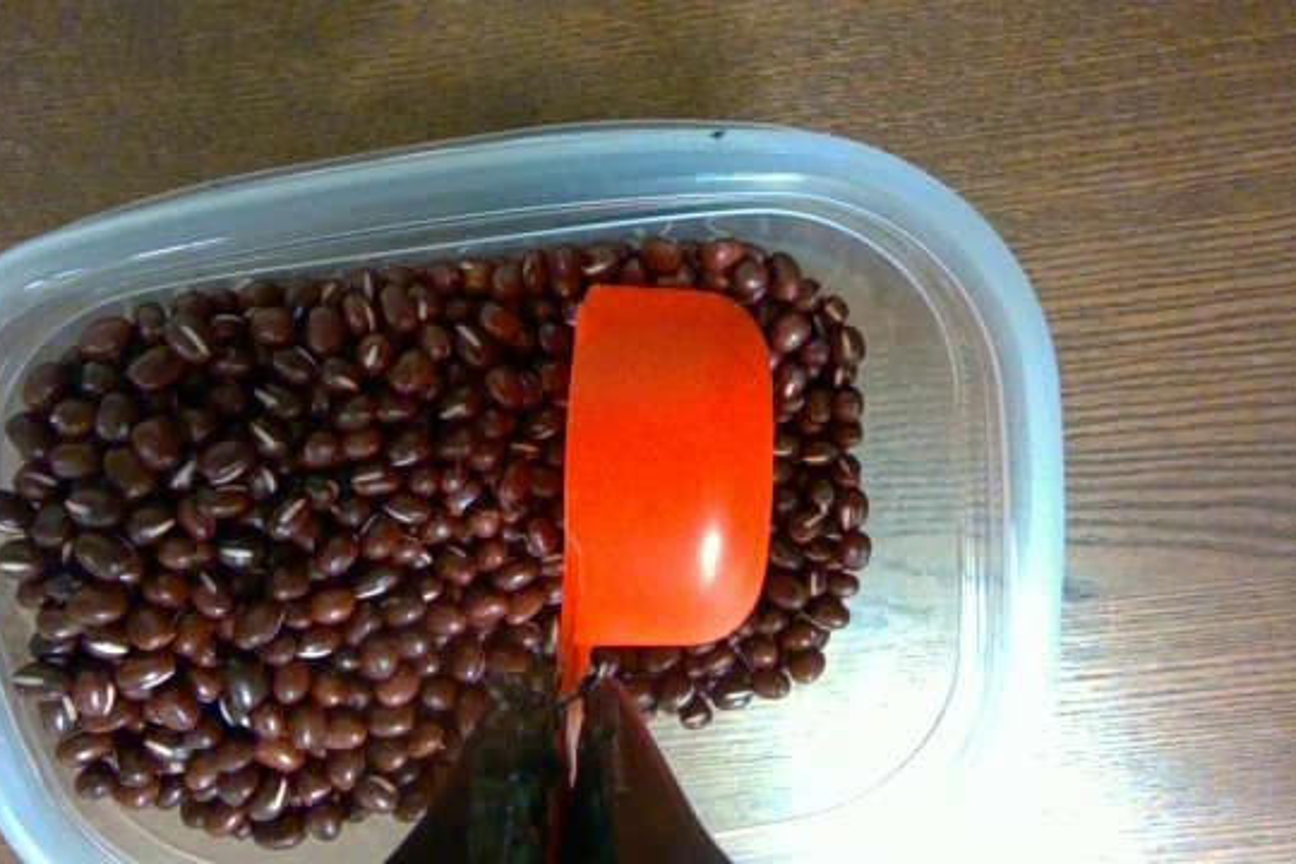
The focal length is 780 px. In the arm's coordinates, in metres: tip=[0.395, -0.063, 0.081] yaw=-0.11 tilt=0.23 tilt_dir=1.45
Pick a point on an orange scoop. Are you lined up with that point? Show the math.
Orange scoop: at (666, 469)
Where the gripper would land: (573, 637)
Error right in the picture ≈ 0.012 m
Error up in the picture ≈ 0.026 m
Picture right, in the arm's axes = (cos(yaw), sin(yaw)) = (cos(-0.11), sin(-0.11)) = (0.994, -0.110)
Picture up, in the arm's axes = (-sin(yaw), cos(yaw)) = (0.110, 0.994)
Move = error right × picture right + error up × picture up = 0.012 × (0.994, -0.110) + 0.026 × (0.110, 0.994) = (0.015, 0.025) m
New position = tip + move = (0.395, -0.063) + (0.015, 0.025) = (0.410, -0.038) m
Length of the move = √(0.015² + 0.025²) = 0.029 m
Lined up (within 0.02 m)? 0.029 ≥ 0.02, so no
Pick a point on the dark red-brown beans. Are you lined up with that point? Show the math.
Dark red-brown beans: at (296, 553)
Where the gripper would land: (573, 637)
Error right in the picture ≈ -0.043 m
Error up in the picture ≈ 0.009 m
Picture right, in the arm's axes = (cos(yaw), sin(yaw)) = (cos(-0.11), sin(-0.11)) = (0.994, -0.110)
Picture up, in the arm's axes = (-sin(yaw), cos(yaw)) = (0.110, 0.994)
Move = error right × picture right + error up × picture up = -0.043 × (0.994, -0.110) + 0.009 × (0.110, 0.994) = (-0.042, 0.014) m
New position = tip + move = (0.395, -0.063) + (-0.042, 0.014) = (0.353, -0.049) m
Length of the move = √((-0.042)² + 0.014²) = 0.044 m
Lined up (within 0.02 m)? 0.044 ≥ 0.02, so no
